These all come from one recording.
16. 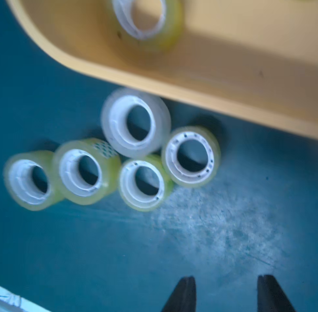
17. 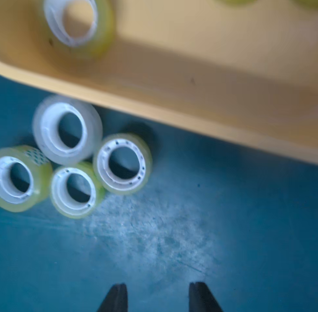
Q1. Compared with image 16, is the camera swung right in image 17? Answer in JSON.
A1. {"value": "yes"}

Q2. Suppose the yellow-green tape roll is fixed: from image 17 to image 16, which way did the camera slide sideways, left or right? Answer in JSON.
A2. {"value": "left"}

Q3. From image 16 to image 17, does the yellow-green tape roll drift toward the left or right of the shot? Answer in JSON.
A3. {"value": "left"}

